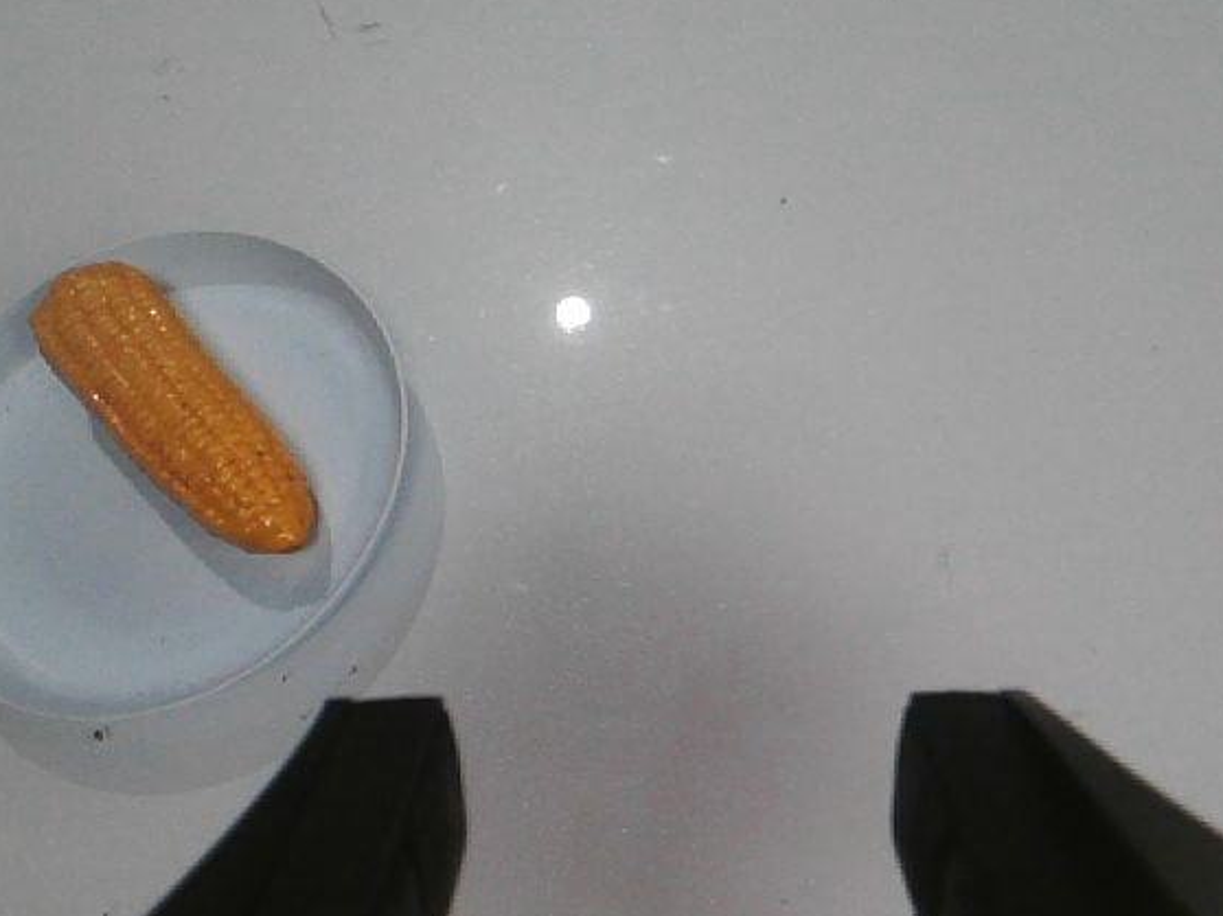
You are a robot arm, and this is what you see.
For a two-finger grasp, how wide is the corn?

I'd say 0.040m.

